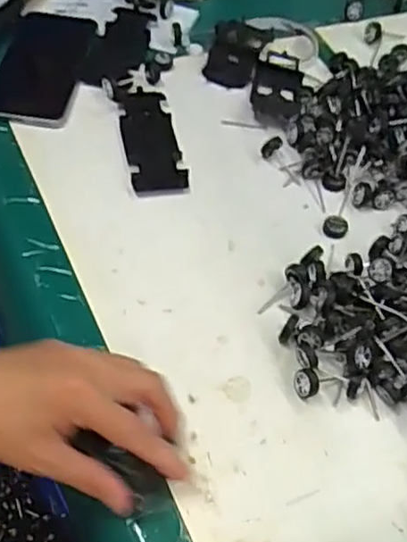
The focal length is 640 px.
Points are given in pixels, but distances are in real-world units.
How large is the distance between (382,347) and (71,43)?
43.6 cm

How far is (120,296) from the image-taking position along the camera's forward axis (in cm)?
47.7

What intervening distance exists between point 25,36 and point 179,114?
7.30 inches

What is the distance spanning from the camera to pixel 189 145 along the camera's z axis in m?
0.594

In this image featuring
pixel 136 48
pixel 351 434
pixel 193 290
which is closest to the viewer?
pixel 351 434

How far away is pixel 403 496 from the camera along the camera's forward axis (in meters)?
0.387

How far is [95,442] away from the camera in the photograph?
359 millimetres

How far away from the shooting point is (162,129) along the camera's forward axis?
1.971 feet

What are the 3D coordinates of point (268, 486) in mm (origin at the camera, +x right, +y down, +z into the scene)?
(41, 136, 386)

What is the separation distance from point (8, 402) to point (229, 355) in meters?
0.171

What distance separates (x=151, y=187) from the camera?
551 mm

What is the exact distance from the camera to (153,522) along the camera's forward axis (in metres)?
0.361

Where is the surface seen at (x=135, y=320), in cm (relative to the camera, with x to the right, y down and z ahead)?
(-5.0, 3.8, 46.8)

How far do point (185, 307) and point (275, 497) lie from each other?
15.9cm

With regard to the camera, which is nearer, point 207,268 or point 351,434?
point 351,434

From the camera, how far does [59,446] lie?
0.336 m

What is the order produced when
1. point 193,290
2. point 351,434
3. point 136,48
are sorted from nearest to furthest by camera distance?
point 351,434, point 193,290, point 136,48

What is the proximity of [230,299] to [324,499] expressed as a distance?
6.54 inches

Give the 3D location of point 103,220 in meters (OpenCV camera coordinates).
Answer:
(-0.080, -0.036, 0.522)

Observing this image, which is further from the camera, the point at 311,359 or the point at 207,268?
the point at 207,268

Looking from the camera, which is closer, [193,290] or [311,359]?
[311,359]

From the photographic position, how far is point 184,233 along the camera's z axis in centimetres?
52.4

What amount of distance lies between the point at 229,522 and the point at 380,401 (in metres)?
0.140
